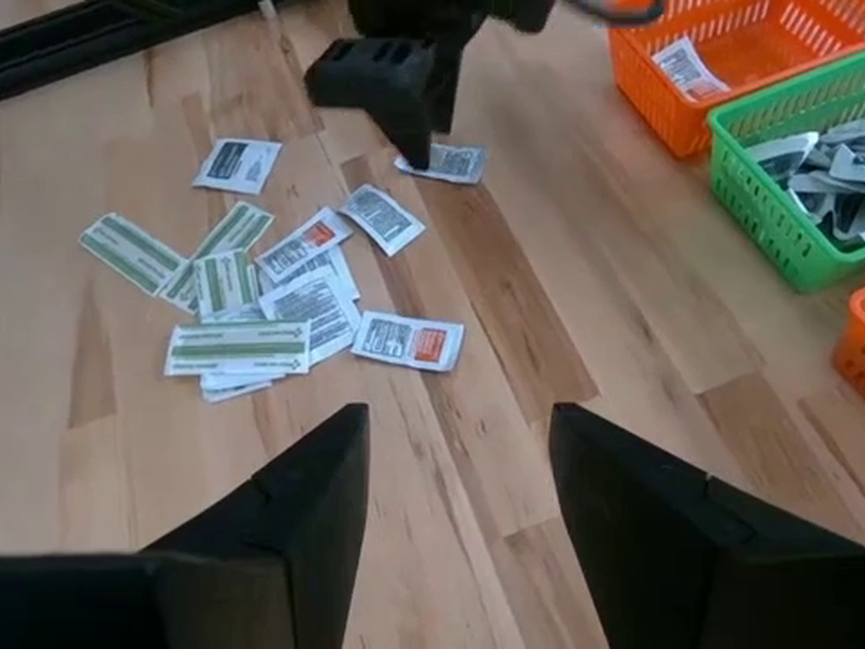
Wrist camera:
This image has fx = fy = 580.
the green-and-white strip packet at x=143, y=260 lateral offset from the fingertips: 20.0 cm left
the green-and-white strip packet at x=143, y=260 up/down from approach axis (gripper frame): 4.5 cm down
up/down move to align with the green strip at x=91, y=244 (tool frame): 3.7 cm down
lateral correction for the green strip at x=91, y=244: 24.5 cm left
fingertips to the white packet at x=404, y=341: 23.9 cm
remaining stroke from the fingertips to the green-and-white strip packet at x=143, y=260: 30.1 cm
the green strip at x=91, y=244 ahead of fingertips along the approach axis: 31.9 cm
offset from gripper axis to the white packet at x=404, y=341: 1.5 cm left, 7.5 cm down
